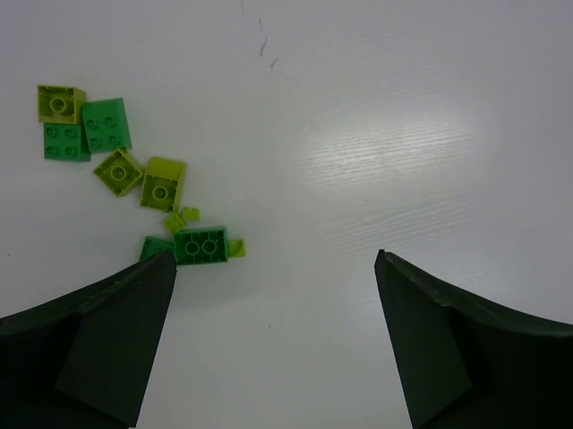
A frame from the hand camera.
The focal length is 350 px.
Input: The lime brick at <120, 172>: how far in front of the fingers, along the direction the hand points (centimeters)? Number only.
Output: 15.6
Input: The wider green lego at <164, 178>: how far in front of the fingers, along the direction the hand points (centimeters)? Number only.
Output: 14.6
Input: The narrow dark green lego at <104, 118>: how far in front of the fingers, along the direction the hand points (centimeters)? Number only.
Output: 18.0
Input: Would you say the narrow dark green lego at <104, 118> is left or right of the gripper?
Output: left
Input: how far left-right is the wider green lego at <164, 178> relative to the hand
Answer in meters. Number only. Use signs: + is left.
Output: 0.105
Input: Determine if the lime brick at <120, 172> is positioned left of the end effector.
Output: yes
